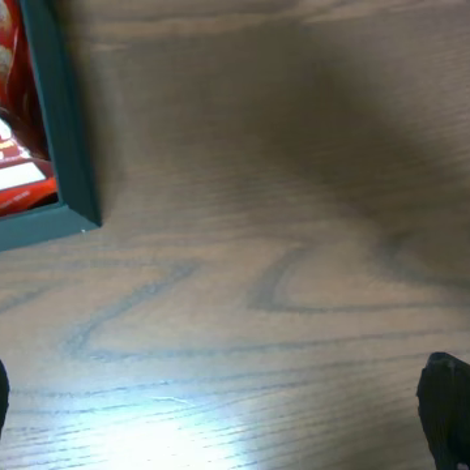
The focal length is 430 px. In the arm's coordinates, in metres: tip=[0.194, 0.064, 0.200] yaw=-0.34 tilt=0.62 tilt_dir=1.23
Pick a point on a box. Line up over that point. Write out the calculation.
Box: at (68, 217)
Spot straight below the gripper: (211, 339)
Gap right in the picture ≈ -0.089 m
Gap up in the picture ≈ 0.075 m
Picture right, in the arm's axes = (cos(yaw), sin(yaw)) = (cos(-0.34), sin(-0.34)) = (0.943, -0.333)
Picture up, in the arm's axes = (-sin(yaw), cos(yaw)) = (0.333, 0.943)
Move = gap right · picture right + gap up · picture up = -0.089 · (0.943, -0.333) + 0.075 · (0.333, 0.943) = (-0.059, 0.100) m
Goal = tip + move = (0.194, 0.064) + (-0.059, 0.100) = (0.135, 0.164) m
Length of the move = √((-0.059)² + 0.100²) = 0.116 m
Lined up before moving (within 0.02 m)? 0.116 ≥ 0.02, so no
